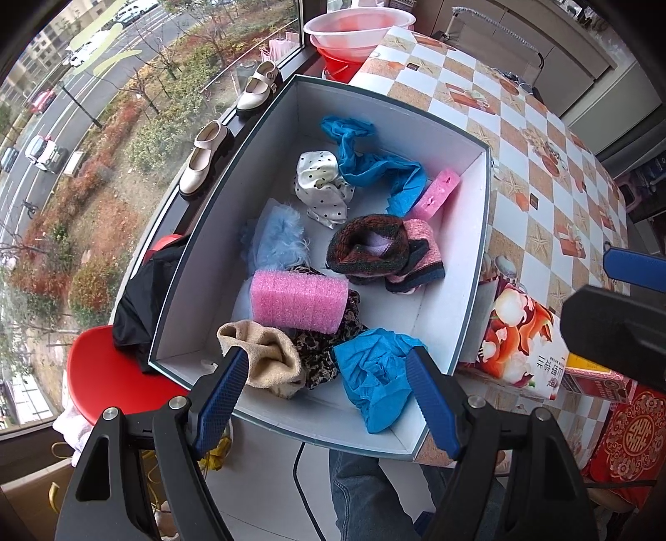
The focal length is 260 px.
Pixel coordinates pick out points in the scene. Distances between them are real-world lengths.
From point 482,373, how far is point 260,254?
0.776 feet

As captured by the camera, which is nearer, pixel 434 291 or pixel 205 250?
pixel 205 250

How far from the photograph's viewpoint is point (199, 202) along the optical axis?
670 millimetres

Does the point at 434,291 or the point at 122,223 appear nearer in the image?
the point at 434,291

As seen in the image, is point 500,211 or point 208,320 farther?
point 500,211

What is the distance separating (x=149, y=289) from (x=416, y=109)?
0.494m

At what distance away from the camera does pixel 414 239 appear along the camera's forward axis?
20.9 centimetres

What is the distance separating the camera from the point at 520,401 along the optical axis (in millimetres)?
244

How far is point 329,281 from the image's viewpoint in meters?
0.183

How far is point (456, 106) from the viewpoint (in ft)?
0.999

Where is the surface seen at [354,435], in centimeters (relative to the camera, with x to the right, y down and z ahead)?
(2.1, 11.6, 17.1)

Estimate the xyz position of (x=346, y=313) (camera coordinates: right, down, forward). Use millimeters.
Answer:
(18, 26, 225)

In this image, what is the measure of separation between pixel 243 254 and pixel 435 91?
39.8 cm

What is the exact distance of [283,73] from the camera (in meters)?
0.738

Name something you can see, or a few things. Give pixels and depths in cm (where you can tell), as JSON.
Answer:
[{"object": "pink basin", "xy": [357, 29]}, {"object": "beige sock", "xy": [266, 357], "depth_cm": 18.0}, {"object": "dark knitted sock", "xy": [366, 246], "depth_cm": 20.3}, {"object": "red stool", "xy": [108, 374]}, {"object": "dotted white cloth", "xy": [322, 185], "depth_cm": 21.3}, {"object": "grey-rimmed white box", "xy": [465, 232], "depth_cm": 20.1}]

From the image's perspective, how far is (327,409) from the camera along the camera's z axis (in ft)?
0.708

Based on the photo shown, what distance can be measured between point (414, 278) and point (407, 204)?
0.077 meters

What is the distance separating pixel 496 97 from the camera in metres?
0.315
